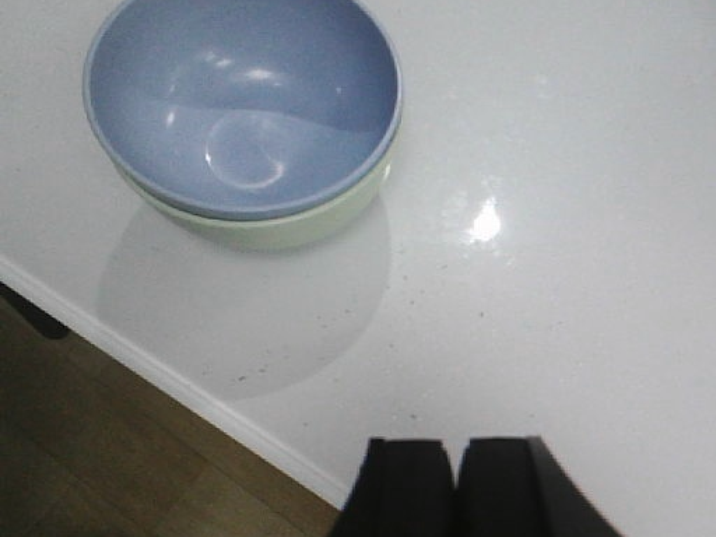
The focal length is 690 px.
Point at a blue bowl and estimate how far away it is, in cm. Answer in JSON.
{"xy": [241, 98], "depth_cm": 37.0}
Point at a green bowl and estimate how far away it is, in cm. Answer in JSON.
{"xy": [273, 227], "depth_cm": 29.8}
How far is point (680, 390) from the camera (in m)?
0.324
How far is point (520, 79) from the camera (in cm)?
41.1
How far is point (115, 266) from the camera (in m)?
0.346
